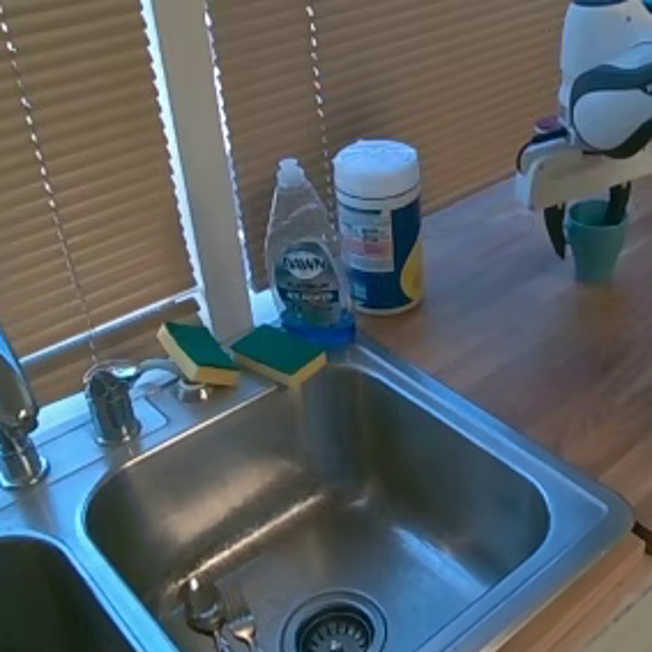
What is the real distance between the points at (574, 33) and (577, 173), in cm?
18.3
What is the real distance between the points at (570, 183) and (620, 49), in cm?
18.5
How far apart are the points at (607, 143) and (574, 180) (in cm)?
18.8
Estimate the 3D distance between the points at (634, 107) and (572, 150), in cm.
19.8
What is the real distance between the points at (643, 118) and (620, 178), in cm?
25.8
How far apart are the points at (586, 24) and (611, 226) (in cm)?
31.9
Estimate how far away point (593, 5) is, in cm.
99.8
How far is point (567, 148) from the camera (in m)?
1.103
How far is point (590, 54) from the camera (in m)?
1.020
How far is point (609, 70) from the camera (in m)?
0.938
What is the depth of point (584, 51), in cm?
102.2
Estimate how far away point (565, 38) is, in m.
1.035
